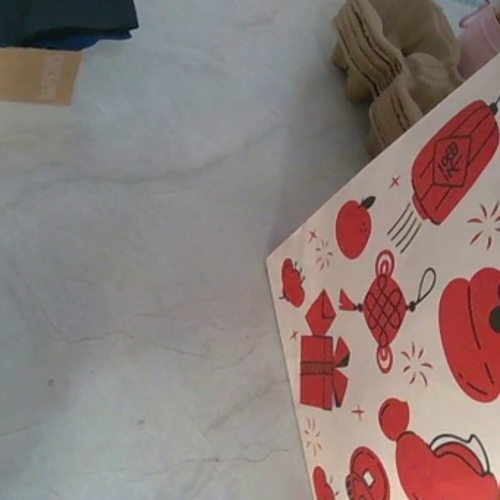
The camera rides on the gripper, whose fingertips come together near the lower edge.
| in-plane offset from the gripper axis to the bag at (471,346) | right by 4 inches, down by 3 inches |
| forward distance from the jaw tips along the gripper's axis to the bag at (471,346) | 6 inches |
